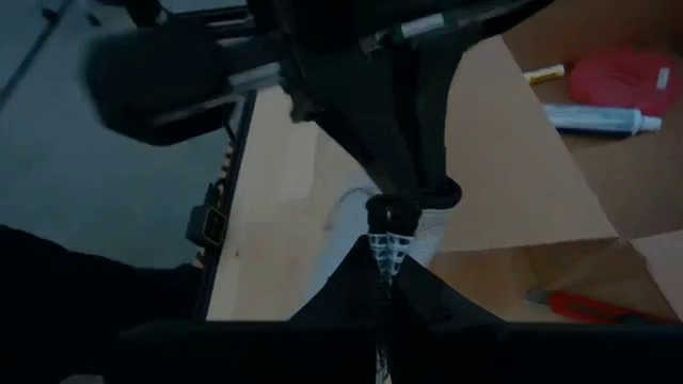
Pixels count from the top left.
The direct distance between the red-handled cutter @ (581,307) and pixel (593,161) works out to 18 cm.
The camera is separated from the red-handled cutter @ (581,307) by 38 cm.
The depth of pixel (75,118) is 179 cm.
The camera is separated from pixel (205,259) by 47 cm.
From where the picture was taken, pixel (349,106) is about 13 cm away.
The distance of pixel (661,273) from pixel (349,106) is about 25 cm.
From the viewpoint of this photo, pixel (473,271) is 42 cm away.
